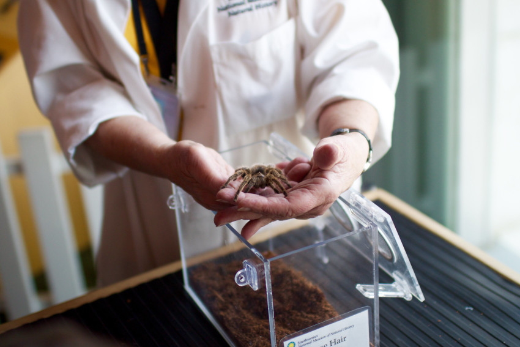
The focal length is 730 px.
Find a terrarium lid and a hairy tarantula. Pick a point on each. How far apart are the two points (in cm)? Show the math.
Terrarium lid: pixel (367, 217), depth ≈ 74.6 cm
Hairy tarantula: pixel (259, 179), depth ≈ 78.5 cm
Difference in the image plane ≈ 11.8 cm
Depth difference = 78.5 − 74.6 = 3.9 cm
Total distance = √(difference in the image plane² + depth difference²) = √(11.8² + 3.9²) = 12.4 cm
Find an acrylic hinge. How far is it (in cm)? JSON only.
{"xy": [385, 291], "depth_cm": 78.4}
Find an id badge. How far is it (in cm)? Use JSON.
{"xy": [167, 103], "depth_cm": 98.7}
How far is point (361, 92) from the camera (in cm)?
89.4
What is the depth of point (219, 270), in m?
0.828
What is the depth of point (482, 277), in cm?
87.8
